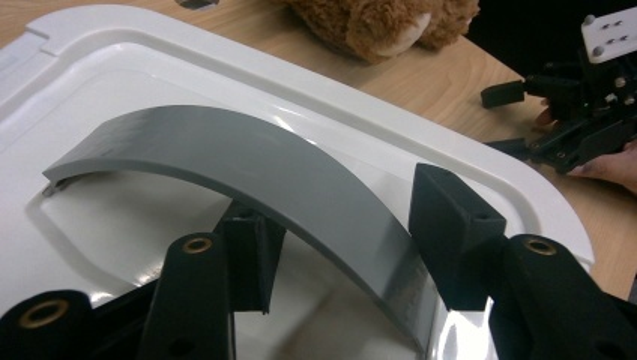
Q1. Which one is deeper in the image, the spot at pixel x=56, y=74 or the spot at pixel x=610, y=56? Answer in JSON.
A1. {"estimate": "spot at pixel x=610, y=56"}

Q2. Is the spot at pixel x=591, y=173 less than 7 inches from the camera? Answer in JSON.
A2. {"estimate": false}

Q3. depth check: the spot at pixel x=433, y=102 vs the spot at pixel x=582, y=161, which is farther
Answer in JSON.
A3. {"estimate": "spot at pixel x=433, y=102"}

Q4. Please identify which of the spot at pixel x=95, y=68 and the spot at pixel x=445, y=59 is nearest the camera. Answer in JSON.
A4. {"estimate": "spot at pixel x=95, y=68"}

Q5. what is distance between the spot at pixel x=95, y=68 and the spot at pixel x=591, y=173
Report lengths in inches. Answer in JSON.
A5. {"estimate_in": 14.8}

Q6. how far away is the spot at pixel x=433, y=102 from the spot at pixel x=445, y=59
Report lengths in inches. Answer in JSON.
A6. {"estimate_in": 3.4}

